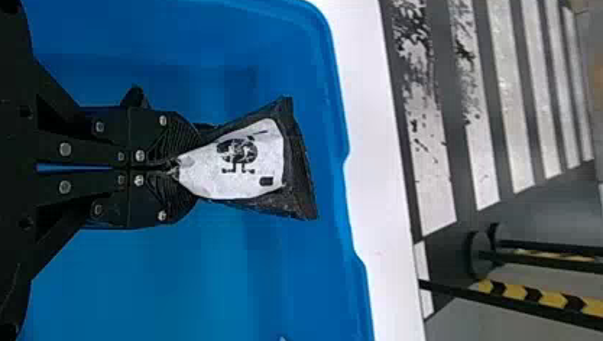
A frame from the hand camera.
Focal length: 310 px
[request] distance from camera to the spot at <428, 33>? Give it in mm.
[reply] The camera is separated from the spot at <428, 33> by 1995 millimetres.
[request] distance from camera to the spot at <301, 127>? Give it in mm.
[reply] The camera is separated from the spot at <301, 127> by 256 millimetres.
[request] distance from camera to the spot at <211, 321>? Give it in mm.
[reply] The camera is separated from the spot at <211, 321> by 243 millimetres.
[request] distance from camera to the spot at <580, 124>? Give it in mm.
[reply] The camera is separated from the spot at <580, 124> by 4496 millimetres.
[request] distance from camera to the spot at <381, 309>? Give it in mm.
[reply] The camera is separated from the spot at <381, 309> by 368 millimetres.
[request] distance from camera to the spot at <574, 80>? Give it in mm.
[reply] The camera is separated from the spot at <574, 80> by 4462 millimetres.
